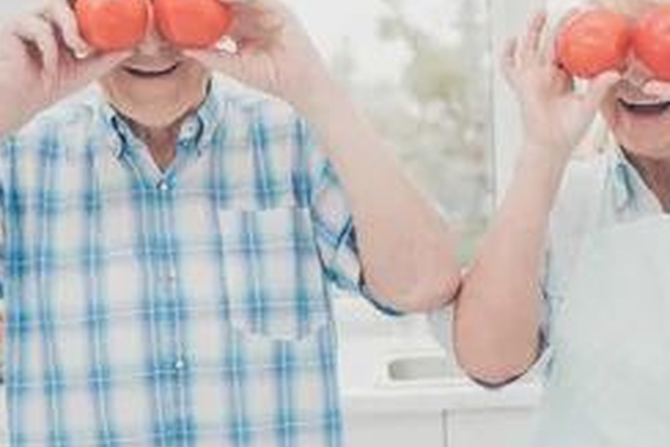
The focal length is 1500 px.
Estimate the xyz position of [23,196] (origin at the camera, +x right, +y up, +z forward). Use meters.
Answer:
(-0.38, 0.03, 1.84)

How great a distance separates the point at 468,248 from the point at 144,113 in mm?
1960

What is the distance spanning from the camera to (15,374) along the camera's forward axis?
183 cm

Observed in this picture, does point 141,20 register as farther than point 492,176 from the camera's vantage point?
No

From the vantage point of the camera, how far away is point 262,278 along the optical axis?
1.83 m

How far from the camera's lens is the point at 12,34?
65.1 inches

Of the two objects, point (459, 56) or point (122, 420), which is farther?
point (459, 56)

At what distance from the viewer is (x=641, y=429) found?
1.71 metres

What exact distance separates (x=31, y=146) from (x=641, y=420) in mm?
801

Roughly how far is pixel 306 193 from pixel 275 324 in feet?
0.55

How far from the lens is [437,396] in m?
2.82

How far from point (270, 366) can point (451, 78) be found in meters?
1.98

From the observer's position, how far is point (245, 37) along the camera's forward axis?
1766 millimetres

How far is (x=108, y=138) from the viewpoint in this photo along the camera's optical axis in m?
1.84

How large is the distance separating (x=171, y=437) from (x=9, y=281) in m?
0.27

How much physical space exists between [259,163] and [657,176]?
0.49 m

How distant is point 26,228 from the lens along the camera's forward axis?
1838mm

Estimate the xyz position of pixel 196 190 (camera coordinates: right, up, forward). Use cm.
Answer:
(-17, 4, 184)

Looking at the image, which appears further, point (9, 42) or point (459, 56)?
point (459, 56)

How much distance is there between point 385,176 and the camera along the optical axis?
1.68 m

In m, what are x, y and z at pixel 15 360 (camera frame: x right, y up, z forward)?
(-0.39, -0.17, 1.82)
